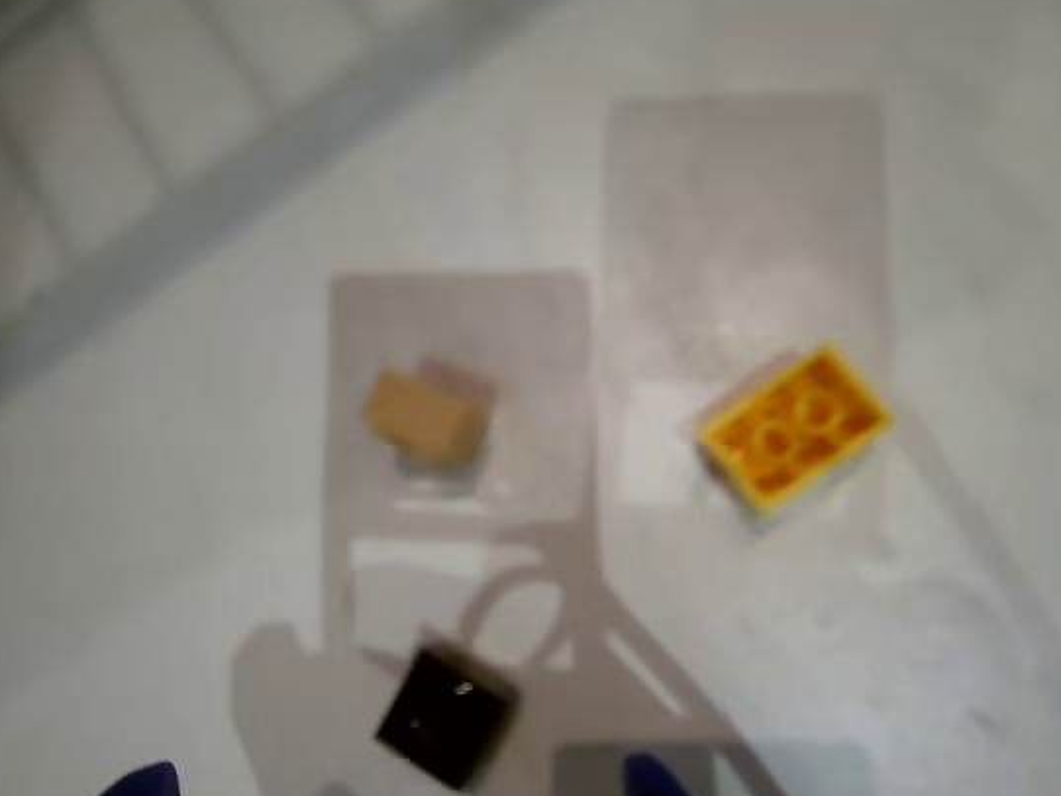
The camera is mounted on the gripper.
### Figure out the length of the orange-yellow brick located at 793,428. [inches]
About 1.0 inches, I think.

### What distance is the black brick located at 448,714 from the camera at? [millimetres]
104 millimetres, roughly.

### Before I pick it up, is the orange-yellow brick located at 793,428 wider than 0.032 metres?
nope

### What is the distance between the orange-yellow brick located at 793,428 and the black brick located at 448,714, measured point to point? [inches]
The distance is about 2.7 inches.

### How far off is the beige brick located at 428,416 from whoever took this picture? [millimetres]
Roughly 105 millimetres from the viewpoint.

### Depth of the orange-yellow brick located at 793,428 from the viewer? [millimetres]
104 millimetres, roughly.

